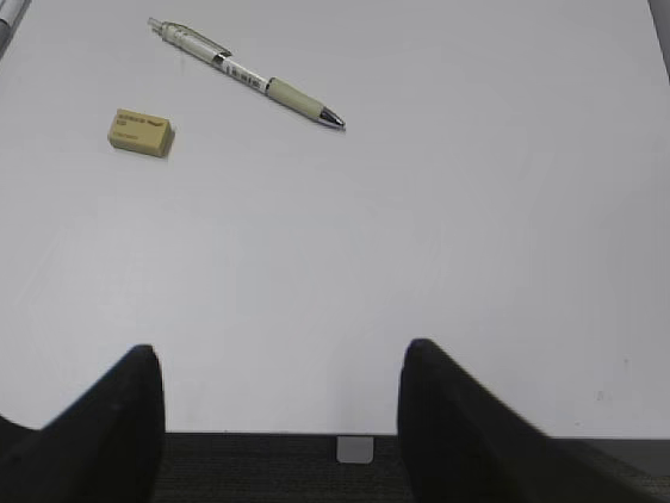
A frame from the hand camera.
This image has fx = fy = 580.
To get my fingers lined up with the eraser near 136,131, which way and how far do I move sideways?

84 mm to the left or so.

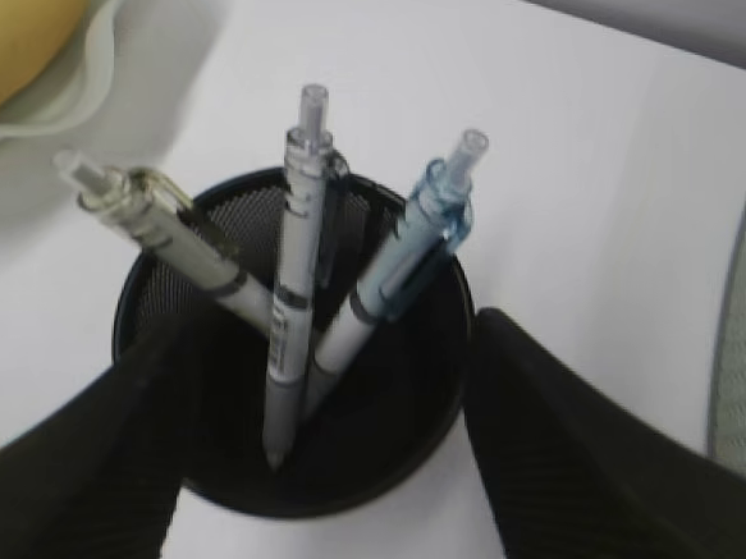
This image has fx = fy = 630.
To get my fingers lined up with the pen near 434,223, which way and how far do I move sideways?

22 mm to the right or so.

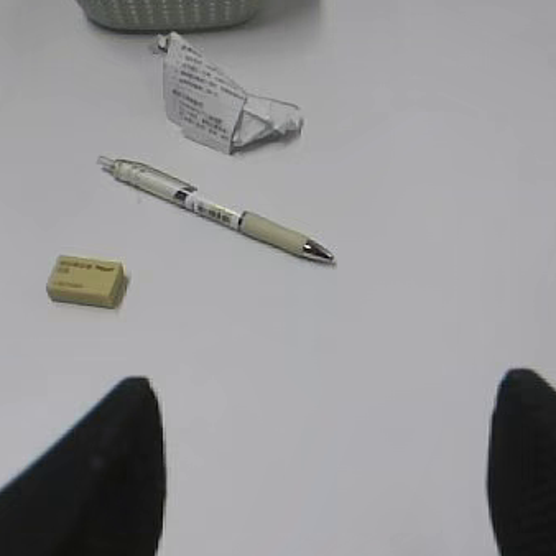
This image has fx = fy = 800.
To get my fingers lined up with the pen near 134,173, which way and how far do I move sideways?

103 mm to the left or so.

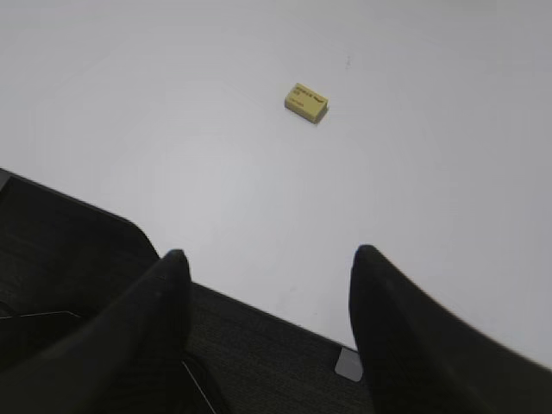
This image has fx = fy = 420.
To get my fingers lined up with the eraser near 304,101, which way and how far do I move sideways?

31 mm to the right or so.

